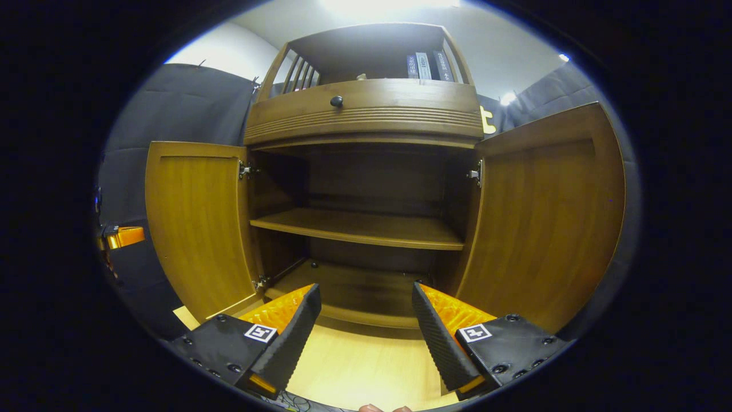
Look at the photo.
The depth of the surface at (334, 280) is 25.8 inches.
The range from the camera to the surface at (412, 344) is 16.8 inches.
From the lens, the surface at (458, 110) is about 10.6 inches away.
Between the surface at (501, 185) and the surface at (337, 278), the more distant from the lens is the surface at (337, 278).
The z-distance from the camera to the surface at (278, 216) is 20.7 inches.
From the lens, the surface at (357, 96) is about 12.1 inches away.
